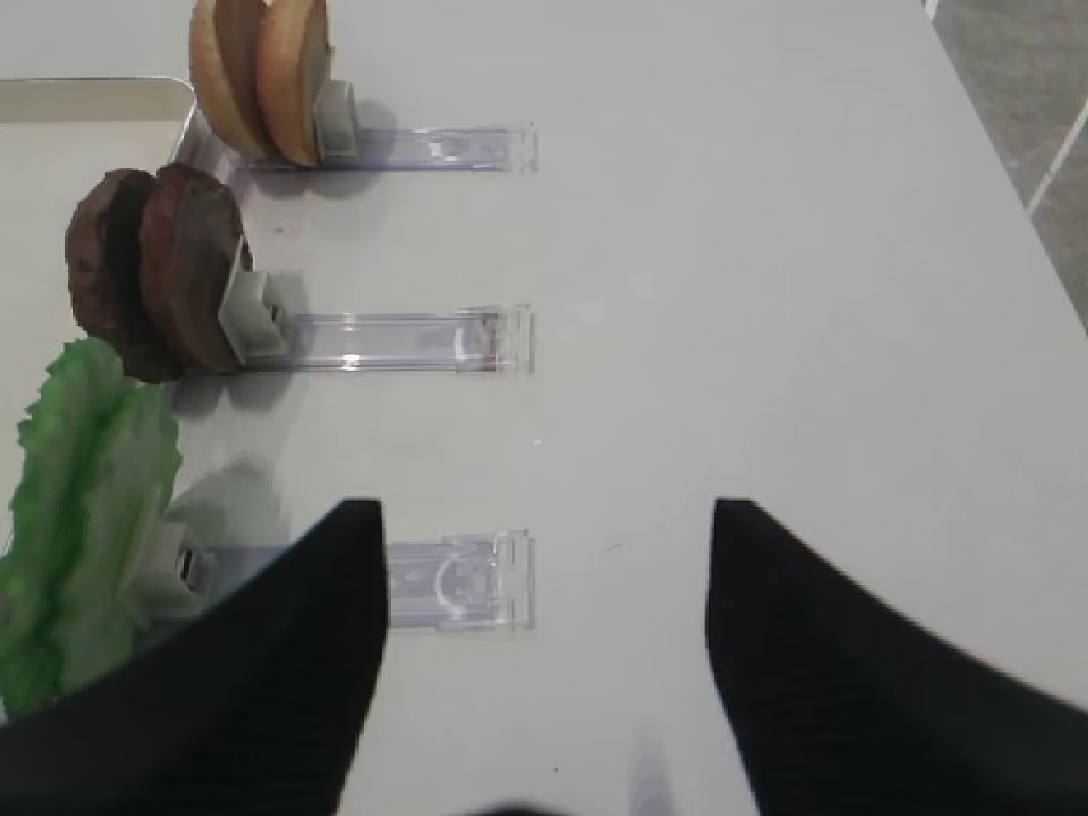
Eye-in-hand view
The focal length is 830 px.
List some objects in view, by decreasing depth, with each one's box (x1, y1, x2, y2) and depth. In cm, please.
1. white tray: [0, 76, 194, 505]; 51.5 cm
2. clear plastic rail: [252, 80, 537, 173]; 48.7 cm
3. toy burger bun: [189, 0, 277, 160]; 42.4 cm
4. toy burger bun: [257, 0, 332, 165]; 42.0 cm
5. clear plastic rail: [245, 306, 534, 372]; 41.3 cm
6. clear plastic rail: [206, 530, 536, 631]; 33.6 cm

